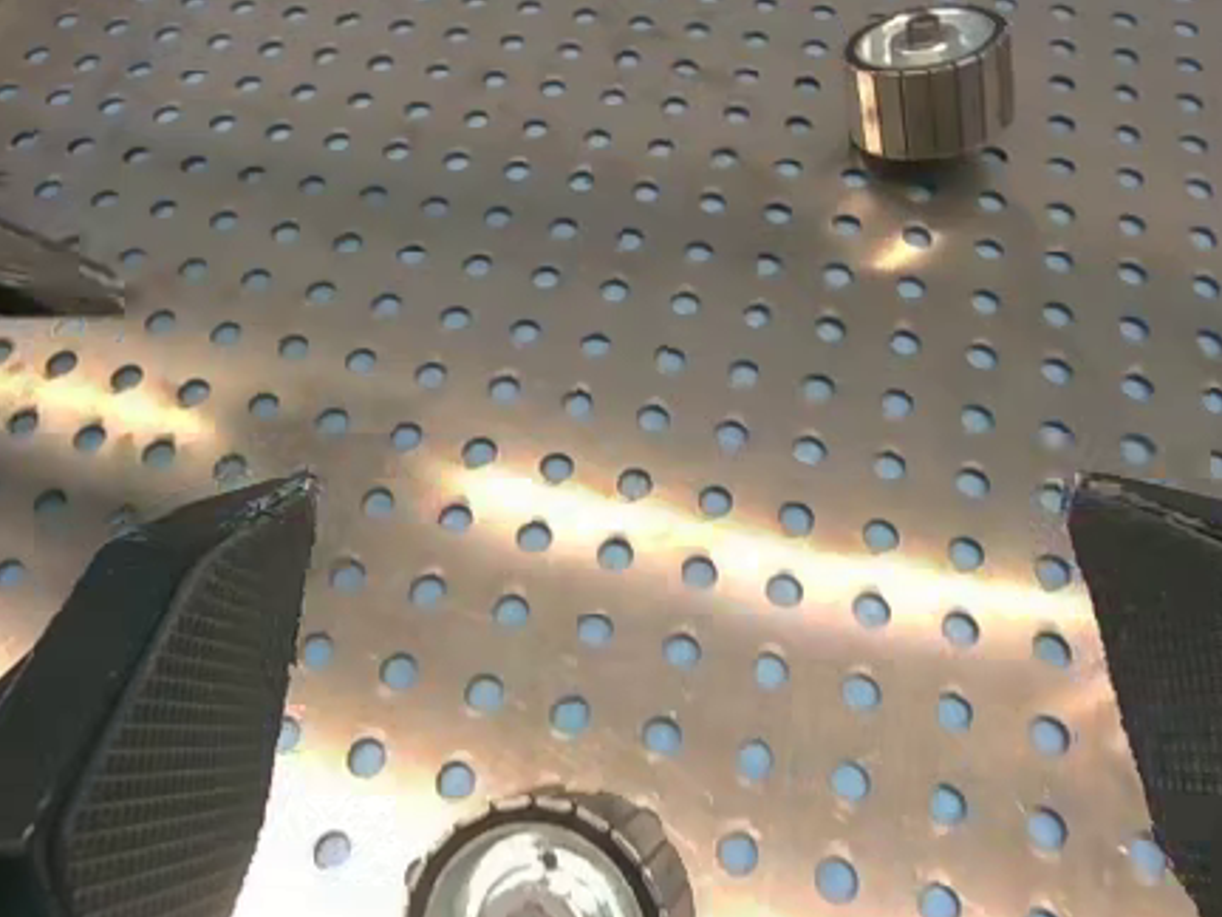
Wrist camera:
Question: To pick up the small silver metal roller at pixel (932, 63), how wide is it across? I need it in millimetres.
Answer: 35

Question: Estimate depth: the small silver metal roller at pixel (932, 63). I need it in millimetres.
Answer: 251

